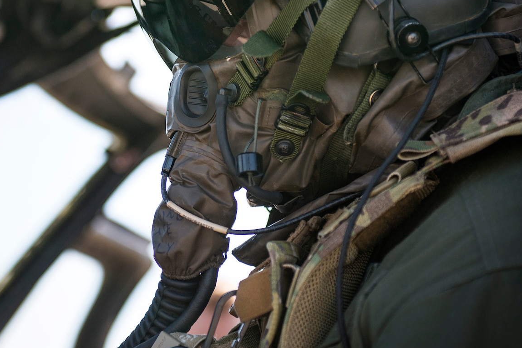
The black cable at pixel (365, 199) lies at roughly 62.9 cm from the camera.
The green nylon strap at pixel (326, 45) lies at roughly 67.8 cm from the camera.
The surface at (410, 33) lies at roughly 64.9 cm from the camera.
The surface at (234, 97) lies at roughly 74.2 cm from the camera.
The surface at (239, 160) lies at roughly 71.4 cm from the camera.
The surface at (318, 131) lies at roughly 72.1 cm from the camera.
